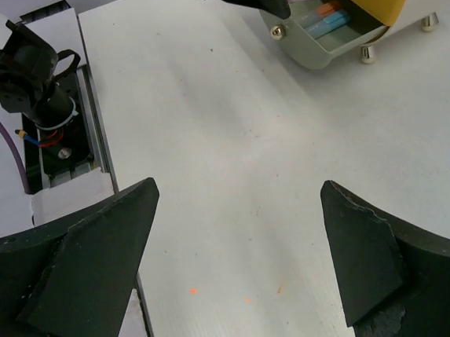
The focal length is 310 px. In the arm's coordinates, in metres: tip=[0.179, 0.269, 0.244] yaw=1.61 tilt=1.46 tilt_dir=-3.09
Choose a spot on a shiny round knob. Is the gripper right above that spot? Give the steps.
Shiny round knob: pixel (278, 32)
Going straight down, the gripper lands at: (266, 278)
Offset right in the image ≈ 0.028 m
Offset up in the image ≈ 0.331 m
Image right, in the arm's axes = (cos(yaw), sin(yaw)) = (cos(1.61), sin(1.61)) = (-0.039, 0.999)
Image up, in the arm's axes = (-sin(yaw), cos(yaw)) = (-0.999, -0.039)
Move = offset right × image right + offset up × image up = 0.028 × (-0.039, 0.999) + 0.331 × (-0.999, -0.039) = (-0.332, 0.015) m
Target = tip + move = (0.179, 0.269) + (-0.332, 0.015) = (-0.153, 0.284) m
Distance to move = √((-0.332)² + 0.015²) = 0.332 m
Lined up (within 0.02 m)? 0.332 ≥ 0.02, so no
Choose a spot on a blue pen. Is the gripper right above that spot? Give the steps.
Blue pen: pixel (339, 18)
Going straight down, the gripper lands at: (266, 278)
Offset right in the image ≈ 0.127 m
Offset up in the image ≈ 0.379 m
Image right, in the arm's axes = (cos(yaw), sin(yaw)) = (cos(1.61), sin(1.61)) = (-0.039, 0.999)
Image up, in the arm's axes = (-sin(yaw), cos(yaw)) = (-0.999, -0.039)
Move = offset right × image right + offset up × image up = 0.127 × (-0.039, 0.999) + 0.379 × (-0.999, -0.039) = (-0.384, 0.112) m
Target = tip + move = (0.179, 0.269) + (-0.384, 0.112) = (-0.205, 0.381) m
Distance to move = √((-0.384)² + 0.112²) = 0.400 m
Lined up (within 0.02 m)? 0.400 ≥ 0.02, so no
